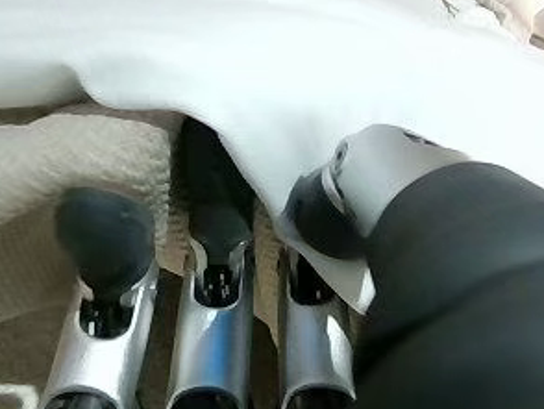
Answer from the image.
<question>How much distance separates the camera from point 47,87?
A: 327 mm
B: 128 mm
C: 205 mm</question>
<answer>B: 128 mm</answer>
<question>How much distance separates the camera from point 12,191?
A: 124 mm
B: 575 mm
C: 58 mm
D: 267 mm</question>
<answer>A: 124 mm</answer>
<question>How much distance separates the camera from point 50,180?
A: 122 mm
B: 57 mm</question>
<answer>A: 122 mm</answer>
